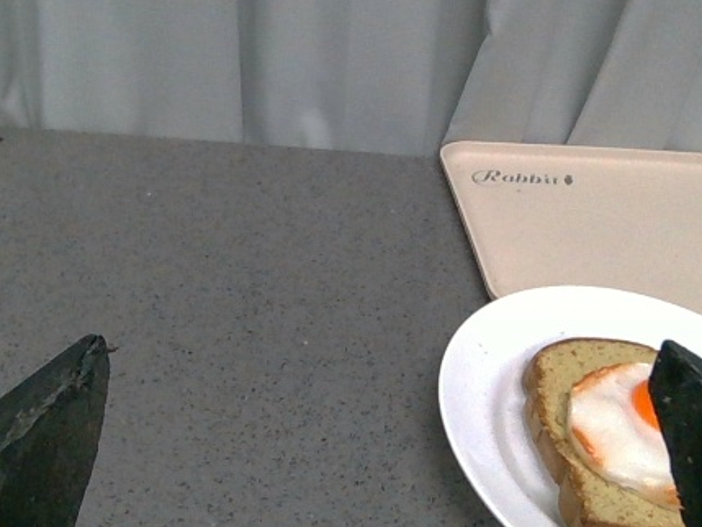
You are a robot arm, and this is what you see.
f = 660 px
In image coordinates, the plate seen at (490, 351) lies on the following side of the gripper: right.
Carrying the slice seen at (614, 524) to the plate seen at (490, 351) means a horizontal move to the left in the frame.
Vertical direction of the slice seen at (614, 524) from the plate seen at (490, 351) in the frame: down
